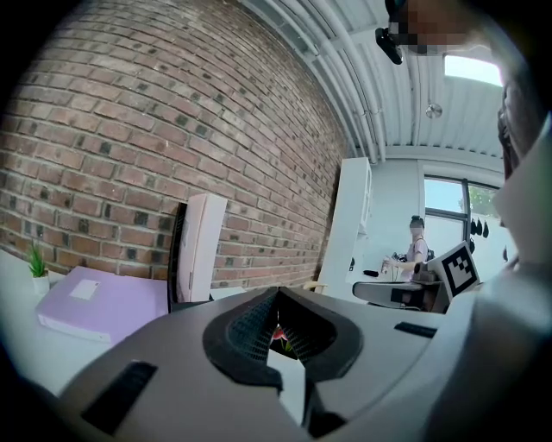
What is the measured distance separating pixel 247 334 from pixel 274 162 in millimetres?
694

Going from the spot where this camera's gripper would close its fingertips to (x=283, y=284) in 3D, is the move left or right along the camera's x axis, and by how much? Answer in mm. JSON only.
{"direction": "right", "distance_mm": 41}

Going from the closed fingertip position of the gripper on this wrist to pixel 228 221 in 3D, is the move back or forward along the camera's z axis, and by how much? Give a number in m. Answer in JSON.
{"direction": "forward", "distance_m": 0.405}

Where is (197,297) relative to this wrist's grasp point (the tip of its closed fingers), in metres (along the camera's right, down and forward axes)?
(-0.158, 0.093, 0.093)

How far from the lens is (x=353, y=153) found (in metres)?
1.753

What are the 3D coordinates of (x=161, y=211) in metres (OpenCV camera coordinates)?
(-0.368, -0.030, 0.338)

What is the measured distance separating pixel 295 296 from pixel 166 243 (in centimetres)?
46.7

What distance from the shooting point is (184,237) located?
11.53 inches

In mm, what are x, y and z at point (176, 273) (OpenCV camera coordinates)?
(-327, 173, 348)

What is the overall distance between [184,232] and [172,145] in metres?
0.296

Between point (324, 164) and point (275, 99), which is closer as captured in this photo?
point (275, 99)

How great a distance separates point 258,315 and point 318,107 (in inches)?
55.64

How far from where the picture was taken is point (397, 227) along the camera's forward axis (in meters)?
1.473

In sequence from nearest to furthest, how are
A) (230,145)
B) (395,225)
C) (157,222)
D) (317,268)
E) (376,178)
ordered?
1. (157,222)
2. (230,145)
3. (317,268)
4. (395,225)
5. (376,178)

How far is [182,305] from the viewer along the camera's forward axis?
18.0 centimetres

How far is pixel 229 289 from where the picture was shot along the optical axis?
1.681ft

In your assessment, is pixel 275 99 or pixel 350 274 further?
pixel 350 274

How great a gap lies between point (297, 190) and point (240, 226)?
1.461 feet

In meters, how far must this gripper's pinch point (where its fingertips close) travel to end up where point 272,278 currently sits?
0.713

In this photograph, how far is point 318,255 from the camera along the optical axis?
1186mm

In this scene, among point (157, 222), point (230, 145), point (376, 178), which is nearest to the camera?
point (157, 222)

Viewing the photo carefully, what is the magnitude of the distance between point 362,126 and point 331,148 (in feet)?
2.240

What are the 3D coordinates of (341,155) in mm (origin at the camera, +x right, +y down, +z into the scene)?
(778, -769, 1355)

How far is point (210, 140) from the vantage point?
41.2 centimetres

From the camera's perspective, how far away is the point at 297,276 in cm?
95.8

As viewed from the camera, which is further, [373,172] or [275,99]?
[373,172]

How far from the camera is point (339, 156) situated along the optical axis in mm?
1296
